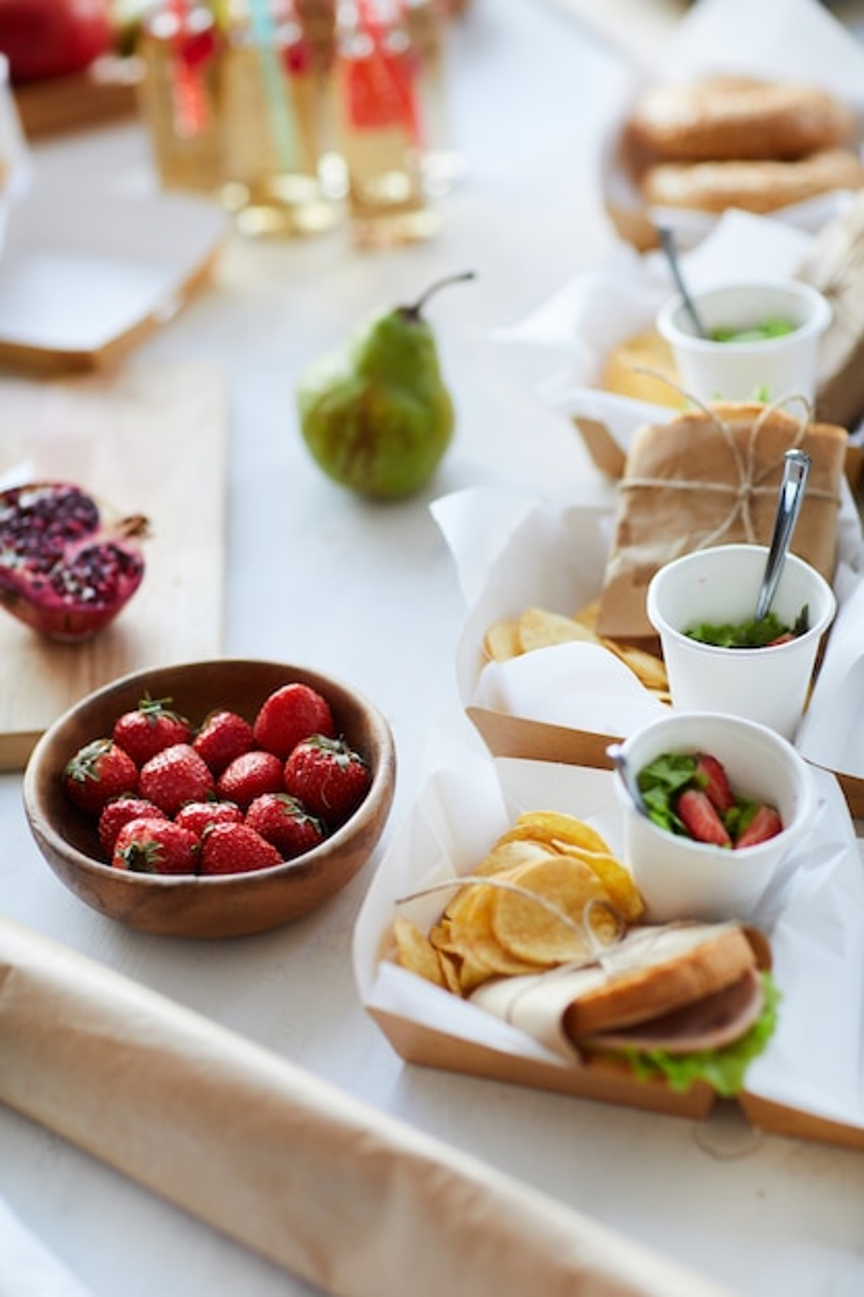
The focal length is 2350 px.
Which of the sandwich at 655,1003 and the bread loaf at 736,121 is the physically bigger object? The bread loaf
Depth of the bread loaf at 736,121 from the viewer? Approximately 1386 mm
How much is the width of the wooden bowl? Approximately 143 mm
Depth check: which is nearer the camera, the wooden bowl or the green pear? The wooden bowl
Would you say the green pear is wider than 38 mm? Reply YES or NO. YES
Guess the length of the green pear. Approximately 115 mm
